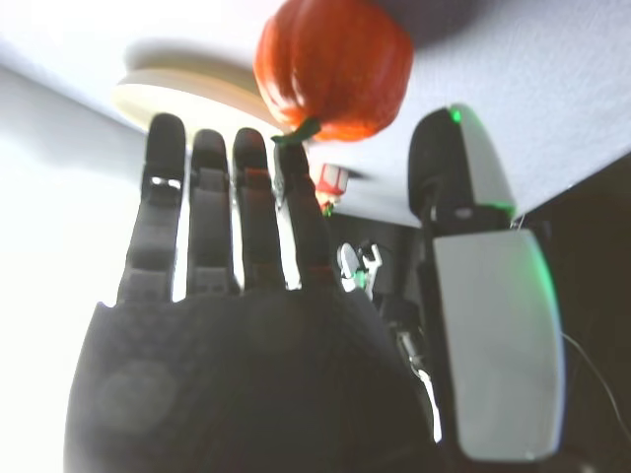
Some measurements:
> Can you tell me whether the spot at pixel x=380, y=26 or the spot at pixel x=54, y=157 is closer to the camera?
The spot at pixel x=380, y=26.
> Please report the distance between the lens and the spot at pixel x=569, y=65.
14.5 centimetres.
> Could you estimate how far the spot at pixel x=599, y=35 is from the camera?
12.4 centimetres.
